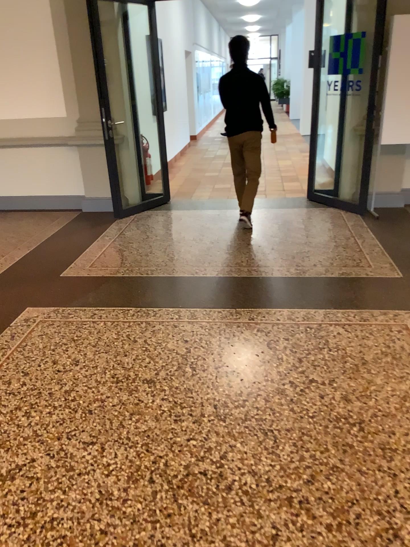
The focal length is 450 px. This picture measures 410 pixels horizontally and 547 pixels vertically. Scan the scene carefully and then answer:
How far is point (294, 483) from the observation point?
5.73 feet

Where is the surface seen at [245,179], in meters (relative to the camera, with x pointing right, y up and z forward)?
(0.43, 0.91, 4.66)

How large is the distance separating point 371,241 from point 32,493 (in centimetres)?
348

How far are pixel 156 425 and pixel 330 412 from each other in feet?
2.66

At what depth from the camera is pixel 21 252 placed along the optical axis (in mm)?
4309

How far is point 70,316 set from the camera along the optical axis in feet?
10.1

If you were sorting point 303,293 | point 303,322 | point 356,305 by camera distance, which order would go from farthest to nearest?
point 303,293, point 356,305, point 303,322

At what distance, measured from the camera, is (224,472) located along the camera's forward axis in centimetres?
181

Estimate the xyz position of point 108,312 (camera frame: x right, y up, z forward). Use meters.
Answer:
(-0.66, -0.31, 3.12)

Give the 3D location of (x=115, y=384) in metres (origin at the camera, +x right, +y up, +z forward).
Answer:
(-0.46, -0.61, 2.36)

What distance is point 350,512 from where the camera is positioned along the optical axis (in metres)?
1.62

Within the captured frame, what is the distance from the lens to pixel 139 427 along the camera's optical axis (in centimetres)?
206

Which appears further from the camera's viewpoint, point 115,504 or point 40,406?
point 40,406

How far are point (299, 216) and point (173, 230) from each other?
140cm

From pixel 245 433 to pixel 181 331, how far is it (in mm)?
962

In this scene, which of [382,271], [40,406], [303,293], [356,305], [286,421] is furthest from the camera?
[382,271]

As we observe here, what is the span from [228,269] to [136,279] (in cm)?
75

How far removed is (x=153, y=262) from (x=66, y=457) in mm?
2190

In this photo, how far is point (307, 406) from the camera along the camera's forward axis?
2.14m

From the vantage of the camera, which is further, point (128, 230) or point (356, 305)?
point (128, 230)

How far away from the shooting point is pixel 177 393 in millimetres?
2277

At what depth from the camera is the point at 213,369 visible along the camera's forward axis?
2.45 meters

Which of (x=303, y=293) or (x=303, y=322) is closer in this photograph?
(x=303, y=322)
